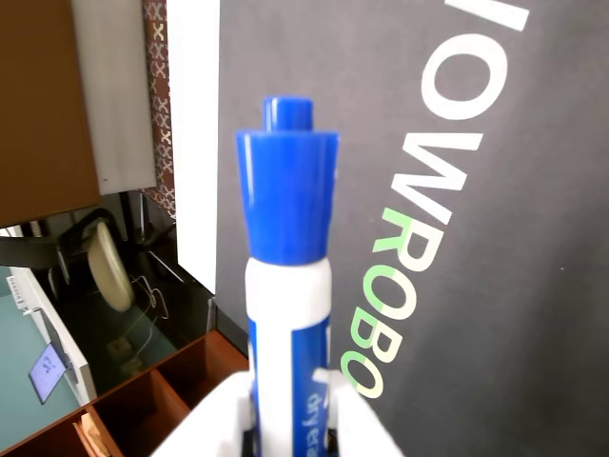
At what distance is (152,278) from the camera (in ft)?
8.30

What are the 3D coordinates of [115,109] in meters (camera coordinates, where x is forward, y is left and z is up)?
(0.637, 0.360, 0.237)

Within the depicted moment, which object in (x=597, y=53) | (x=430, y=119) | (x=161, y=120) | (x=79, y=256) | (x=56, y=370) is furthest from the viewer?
(x=79, y=256)

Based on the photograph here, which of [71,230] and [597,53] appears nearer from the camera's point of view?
[597,53]

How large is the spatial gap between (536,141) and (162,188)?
759mm

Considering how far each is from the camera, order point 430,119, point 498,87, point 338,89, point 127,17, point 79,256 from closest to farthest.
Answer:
point 498,87, point 430,119, point 338,89, point 127,17, point 79,256

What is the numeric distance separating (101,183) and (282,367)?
733 mm

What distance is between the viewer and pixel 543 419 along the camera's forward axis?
18.2 cm

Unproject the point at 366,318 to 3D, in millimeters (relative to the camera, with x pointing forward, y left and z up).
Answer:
(249, -48, -64)

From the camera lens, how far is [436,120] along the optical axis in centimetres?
17.8

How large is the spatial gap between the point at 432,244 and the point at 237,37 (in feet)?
0.70

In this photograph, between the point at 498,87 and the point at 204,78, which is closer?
the point at 498,87

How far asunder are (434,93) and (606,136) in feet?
0.25

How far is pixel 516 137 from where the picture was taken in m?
0.16

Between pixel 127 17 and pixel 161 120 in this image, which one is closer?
pixel 127 17

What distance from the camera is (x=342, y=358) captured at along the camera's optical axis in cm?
27.9

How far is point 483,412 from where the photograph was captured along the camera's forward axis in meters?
0.20

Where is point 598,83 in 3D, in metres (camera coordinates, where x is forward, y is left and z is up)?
(0.132, -0.120, 0.061)

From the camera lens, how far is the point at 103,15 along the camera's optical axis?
55.6 cm

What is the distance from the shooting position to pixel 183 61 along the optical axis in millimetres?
318

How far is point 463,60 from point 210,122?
0.742ft

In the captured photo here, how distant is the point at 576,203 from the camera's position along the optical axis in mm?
148

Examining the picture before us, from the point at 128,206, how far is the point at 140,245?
0.30 m
